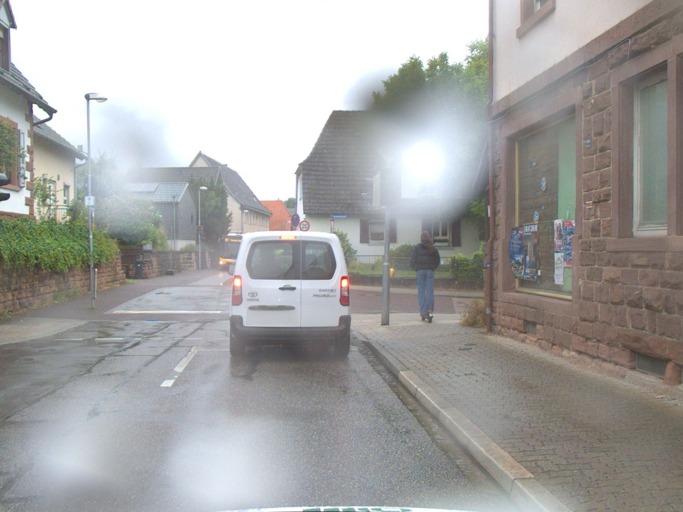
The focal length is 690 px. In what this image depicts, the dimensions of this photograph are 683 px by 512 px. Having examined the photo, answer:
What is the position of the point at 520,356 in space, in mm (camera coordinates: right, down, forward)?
(2372, 1271, 9249)

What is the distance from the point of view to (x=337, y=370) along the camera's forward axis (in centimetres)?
926

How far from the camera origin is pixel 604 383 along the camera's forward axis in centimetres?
727

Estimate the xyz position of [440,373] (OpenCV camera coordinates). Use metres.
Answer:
(1.16, 1.31, 8.11)

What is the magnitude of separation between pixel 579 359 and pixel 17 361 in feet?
44.1

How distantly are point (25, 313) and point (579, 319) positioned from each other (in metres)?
12.9

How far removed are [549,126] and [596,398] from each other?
4.65 m

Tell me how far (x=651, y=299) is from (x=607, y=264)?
41.7 inches

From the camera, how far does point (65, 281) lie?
20325mm

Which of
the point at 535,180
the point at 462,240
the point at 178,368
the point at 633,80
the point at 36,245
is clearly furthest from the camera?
the point at 462,240

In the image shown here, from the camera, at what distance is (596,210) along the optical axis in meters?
8.32

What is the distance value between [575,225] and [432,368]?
269 cm

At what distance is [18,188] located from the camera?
21942 millimetres

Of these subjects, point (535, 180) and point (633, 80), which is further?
point (535, 180)

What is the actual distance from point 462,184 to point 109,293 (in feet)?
70.9

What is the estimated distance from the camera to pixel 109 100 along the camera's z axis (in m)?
23.0

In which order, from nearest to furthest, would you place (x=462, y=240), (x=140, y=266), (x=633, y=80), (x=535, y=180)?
(x=633, y=80) < (x=535, y=180) < (x=140, y=266) < (x=462, y=240)

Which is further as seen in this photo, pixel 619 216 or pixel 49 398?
pixel 619 216

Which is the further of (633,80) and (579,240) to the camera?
(579,240)

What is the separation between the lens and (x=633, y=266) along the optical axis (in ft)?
24.4

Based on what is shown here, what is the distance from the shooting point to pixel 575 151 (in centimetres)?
920

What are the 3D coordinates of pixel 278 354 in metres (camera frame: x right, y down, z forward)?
(-0.90, 1.34, 9.84)

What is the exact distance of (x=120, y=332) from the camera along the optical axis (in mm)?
13149
